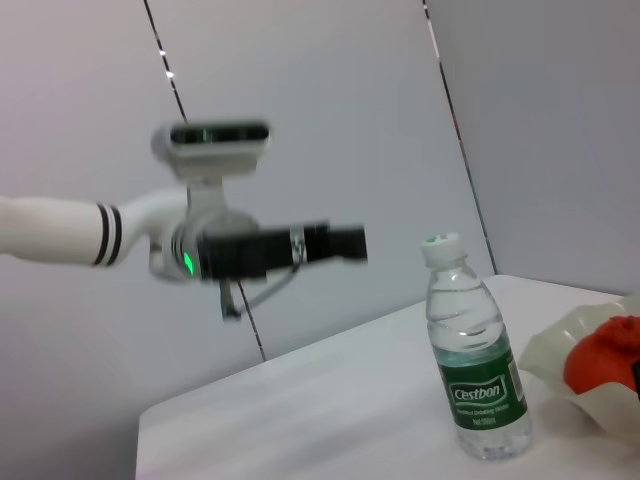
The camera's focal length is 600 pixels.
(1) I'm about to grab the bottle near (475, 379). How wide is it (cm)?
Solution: Roughly 6 centimeters
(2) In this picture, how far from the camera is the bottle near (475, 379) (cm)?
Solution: Roughly 46 centimeters
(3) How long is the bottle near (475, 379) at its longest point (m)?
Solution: Roughly 0.18 meters
